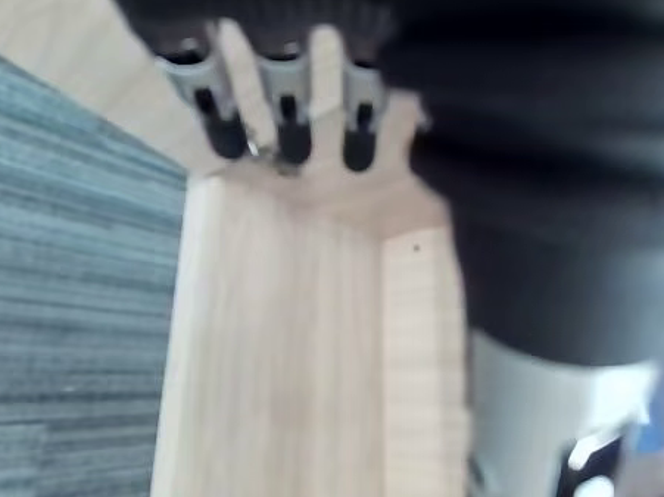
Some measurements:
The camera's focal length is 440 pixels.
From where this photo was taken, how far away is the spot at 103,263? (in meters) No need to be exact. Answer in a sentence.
In this image, the depth of the spot at 103,263 is roughly 0.53 meters.
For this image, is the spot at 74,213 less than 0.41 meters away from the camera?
Nope
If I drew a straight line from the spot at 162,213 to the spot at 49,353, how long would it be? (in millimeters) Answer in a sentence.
The spot at 162,213 and the spot at 49,353 sit about 207 millimeters from each other.
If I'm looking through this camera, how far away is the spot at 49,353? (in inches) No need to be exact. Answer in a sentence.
Seen from the camera, the spot at 49,353 lies at a depth of 19 inches.
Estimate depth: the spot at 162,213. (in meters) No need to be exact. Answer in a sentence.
In this image, the depth of the spot at 162,213 is roughly 0.60 meters.
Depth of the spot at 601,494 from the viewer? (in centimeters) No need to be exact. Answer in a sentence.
The spot at 601,494 lies at roughly 8 centimeters from the camera.
